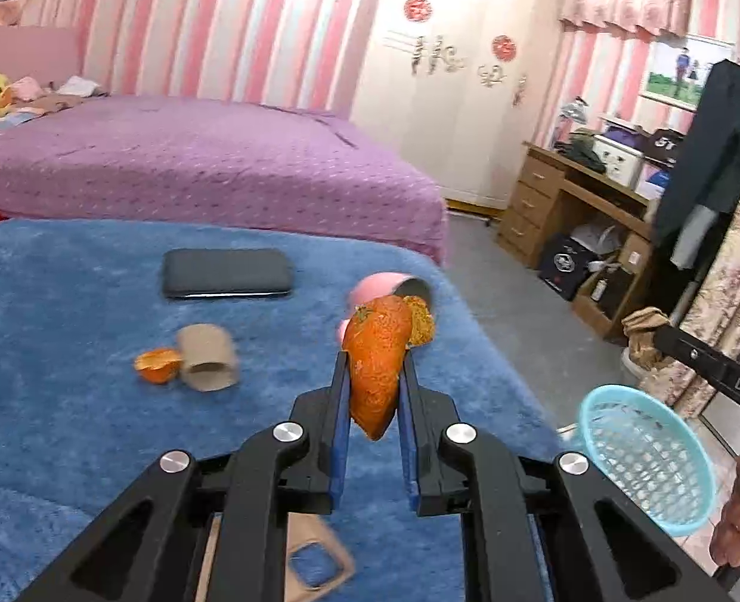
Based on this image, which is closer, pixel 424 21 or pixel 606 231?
pixel 606 231

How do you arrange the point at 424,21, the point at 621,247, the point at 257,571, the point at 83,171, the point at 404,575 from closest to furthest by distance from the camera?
the point at 257,571 → the point at 404,575 → the point at 83,171 → the point at 621,247 → the point at 424,21

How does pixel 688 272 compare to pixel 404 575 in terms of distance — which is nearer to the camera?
pixel 404 575

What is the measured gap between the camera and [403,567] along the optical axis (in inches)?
7.82

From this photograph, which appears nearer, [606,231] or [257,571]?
[257,571]

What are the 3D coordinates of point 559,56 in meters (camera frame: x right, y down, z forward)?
(1.581, -1.984, 2.255)

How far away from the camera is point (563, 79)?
228.0cm

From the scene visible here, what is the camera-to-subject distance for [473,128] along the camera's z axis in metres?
2.453

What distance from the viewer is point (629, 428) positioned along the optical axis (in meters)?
0.434

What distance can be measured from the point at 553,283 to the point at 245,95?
2.545 metres

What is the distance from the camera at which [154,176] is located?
841 mm

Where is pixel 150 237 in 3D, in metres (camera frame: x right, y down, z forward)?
(-0.292, -0.080, 0.422)

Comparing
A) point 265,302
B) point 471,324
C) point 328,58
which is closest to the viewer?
point 265,302

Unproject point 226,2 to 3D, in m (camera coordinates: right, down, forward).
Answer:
(-1.072, -2.162, 1.893)

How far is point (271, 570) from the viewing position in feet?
0.148

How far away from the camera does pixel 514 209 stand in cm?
227.5

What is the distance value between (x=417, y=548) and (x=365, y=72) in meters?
2.436

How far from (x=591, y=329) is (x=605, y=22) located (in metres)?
2.274

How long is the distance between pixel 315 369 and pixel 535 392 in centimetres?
107.1

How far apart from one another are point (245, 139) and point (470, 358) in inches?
43.46

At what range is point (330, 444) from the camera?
7.6 cm

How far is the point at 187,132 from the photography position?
1.106 meters

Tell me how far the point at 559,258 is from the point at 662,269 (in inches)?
26.37
